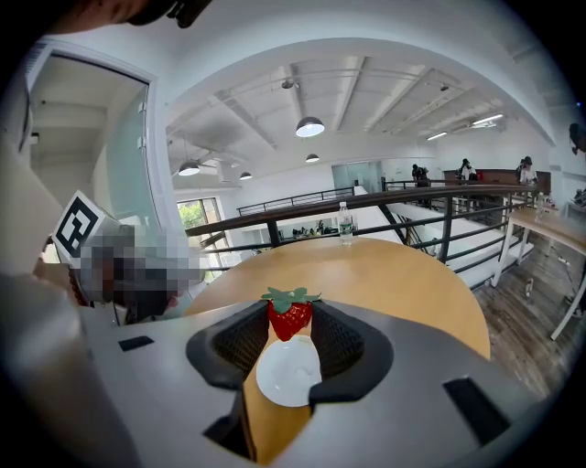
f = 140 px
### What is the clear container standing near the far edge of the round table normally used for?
holding drinks

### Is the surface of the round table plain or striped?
plain

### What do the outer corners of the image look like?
dark and blacked out

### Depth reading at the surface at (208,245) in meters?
4.74

